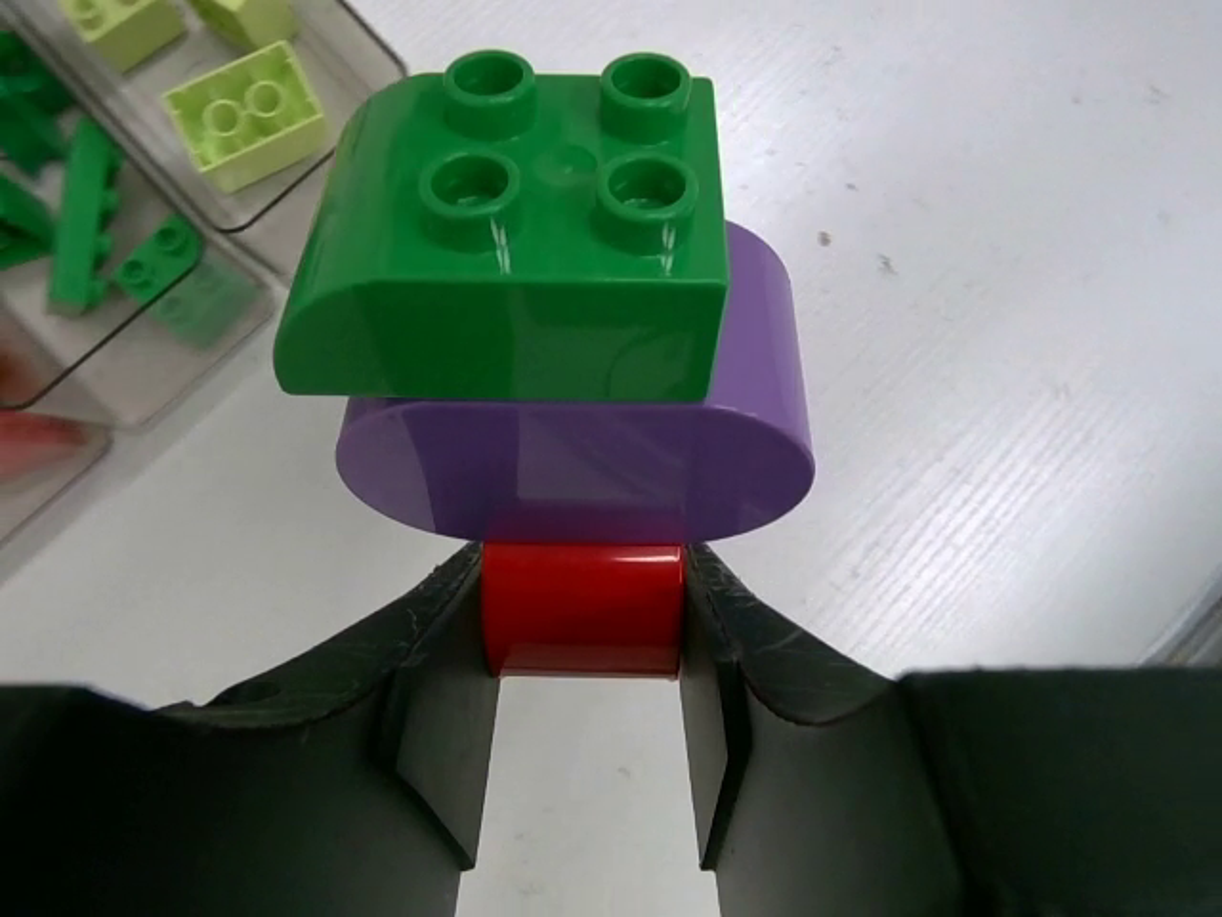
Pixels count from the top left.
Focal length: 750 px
Were the green brick near (520, 234) and the purple rounded brick near (711, 469) swapped, would the camera then see the green brick near (520, 234) to the right or left of the purple rounded brick near (711, 469)?
right
Suppose the camera were aimed squarely at the purple rounded brick near (711, 469). Which way, left or right, should it pan to center the green brick near (520, 234)?
left
If you scatter-plot the objects' pixel coordinates on matplotlib's default y-up axes without inverting them, which of the green brick near (520, 234) or the purple rounded brick near (711, 469) is plotted higher?
the purple rounded brick
